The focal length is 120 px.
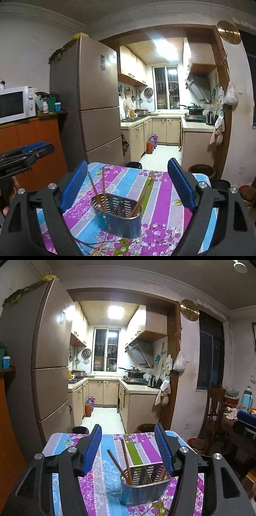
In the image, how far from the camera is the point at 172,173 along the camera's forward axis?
0.10 metres

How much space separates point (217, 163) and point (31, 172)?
80.71 inches

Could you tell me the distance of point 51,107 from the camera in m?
0.86

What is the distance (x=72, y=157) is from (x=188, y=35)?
2031 mm

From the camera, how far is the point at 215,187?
3.329 feet

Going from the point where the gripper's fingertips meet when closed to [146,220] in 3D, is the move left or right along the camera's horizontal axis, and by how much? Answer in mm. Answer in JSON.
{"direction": "right", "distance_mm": 68}

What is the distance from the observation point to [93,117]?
100.7 cm

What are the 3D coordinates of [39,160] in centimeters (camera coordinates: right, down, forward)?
(-71.7, 25.9, 76.5)

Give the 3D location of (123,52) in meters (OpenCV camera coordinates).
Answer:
(-0.084, -1.389, 1.912)

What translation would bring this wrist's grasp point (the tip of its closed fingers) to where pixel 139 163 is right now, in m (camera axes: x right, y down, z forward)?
(0.176, 0.485, 1.601)

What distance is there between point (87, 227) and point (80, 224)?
2.9 centimetres

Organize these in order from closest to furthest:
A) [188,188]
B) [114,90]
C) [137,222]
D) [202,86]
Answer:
[188,188] → [137,222] → [114,90] → [202,86]

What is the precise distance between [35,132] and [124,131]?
1301mm

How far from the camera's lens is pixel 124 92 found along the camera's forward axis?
2809mm

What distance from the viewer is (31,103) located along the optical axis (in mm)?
714

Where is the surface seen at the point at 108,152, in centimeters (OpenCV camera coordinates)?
(-20.0, 25.0, 119.7)

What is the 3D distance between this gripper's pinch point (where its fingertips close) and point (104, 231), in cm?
35.9

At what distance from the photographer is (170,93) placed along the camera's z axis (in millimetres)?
3306

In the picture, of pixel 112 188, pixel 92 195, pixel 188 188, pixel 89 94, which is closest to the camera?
pixel 188 188

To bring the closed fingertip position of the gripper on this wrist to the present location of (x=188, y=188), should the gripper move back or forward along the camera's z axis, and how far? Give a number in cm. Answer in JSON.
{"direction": "back", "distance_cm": 5.5}

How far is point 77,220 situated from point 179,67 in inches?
147.86

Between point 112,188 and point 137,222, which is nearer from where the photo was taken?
point 137,222

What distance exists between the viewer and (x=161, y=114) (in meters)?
3.12

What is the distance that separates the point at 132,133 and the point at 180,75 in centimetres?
240.8

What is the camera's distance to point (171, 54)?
2356 millimetres

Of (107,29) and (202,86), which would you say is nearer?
(107,29)

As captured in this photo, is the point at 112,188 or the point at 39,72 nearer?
the point at 112,188
